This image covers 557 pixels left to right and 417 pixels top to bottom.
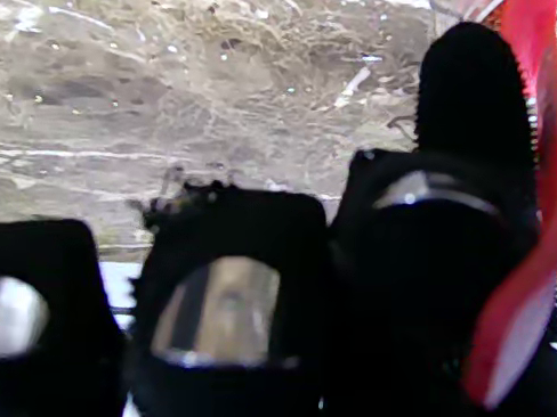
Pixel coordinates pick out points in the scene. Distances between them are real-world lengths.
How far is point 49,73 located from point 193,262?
0.261 m

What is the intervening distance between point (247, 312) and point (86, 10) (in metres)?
0.228

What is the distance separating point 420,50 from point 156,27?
0.394ft

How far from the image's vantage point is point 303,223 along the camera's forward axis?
7.1cm

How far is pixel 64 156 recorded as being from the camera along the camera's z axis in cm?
38.0

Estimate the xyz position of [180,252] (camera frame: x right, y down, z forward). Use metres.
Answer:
(-0.010, 0.005, 0.069)

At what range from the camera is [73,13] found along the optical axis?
0.262 metres

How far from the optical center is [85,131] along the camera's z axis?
355 mm

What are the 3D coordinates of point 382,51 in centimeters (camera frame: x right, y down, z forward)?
(5.0, -7.5, 29.2)

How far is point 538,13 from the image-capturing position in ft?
0.377

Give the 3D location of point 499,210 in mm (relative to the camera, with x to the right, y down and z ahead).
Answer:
(25, 0, 68)

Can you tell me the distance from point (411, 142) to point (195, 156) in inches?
5.23

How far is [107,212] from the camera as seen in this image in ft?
1.532

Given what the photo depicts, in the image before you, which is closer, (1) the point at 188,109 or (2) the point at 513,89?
(2) the point at 513,89

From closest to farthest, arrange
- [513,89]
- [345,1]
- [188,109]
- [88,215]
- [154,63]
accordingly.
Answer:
[513,89] < [345,1] < [154,63] < [188,109] < [88,215]

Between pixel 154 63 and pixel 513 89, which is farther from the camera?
pixel 154 63

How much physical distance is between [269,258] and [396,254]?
0.045 ft

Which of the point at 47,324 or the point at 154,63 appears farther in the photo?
the point at 154,63

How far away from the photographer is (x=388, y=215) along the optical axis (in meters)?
0.067

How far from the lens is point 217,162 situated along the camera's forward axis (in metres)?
0.397

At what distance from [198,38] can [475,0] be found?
6.83 inches

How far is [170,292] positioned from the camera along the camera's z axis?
6.6cm

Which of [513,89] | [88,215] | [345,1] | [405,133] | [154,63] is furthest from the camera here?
[88,215]
